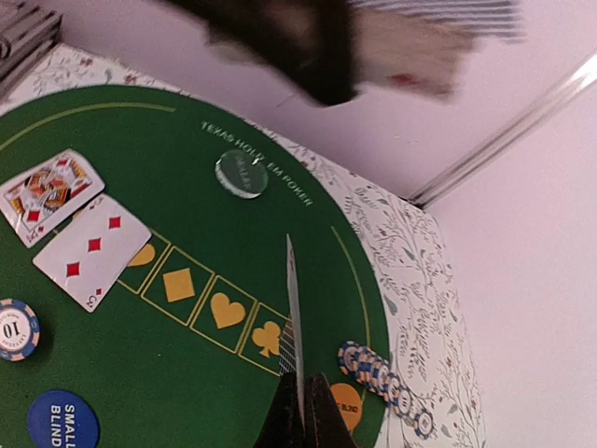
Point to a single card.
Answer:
[292, 308]

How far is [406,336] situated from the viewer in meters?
0.374

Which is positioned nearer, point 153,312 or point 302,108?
point 153,312

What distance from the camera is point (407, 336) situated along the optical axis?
37.6 cm

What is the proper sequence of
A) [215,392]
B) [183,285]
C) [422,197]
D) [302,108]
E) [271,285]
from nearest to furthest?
[215,392]
[183,285]
[271,285]
[302,108]
[422,197]

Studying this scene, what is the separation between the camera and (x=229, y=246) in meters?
0.290

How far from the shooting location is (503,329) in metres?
0.420

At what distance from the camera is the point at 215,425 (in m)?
0.197

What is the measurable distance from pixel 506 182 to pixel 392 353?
0.377 m

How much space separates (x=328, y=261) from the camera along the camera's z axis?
0.358 metres

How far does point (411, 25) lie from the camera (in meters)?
0.067

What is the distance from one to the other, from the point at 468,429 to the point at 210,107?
0.575 meters

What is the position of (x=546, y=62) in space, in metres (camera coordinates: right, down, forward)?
(0.410, -0.267, 0.372)

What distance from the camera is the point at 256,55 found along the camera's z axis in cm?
8.5

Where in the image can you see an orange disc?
[345,406]

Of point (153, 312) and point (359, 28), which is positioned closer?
point (359, 28)

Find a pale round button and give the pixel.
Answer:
(241, 173)

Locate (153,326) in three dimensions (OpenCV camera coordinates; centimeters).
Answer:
(-10.9, 7.7, 21.1)

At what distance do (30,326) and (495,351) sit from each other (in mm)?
574

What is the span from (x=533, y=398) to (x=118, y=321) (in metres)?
0.529
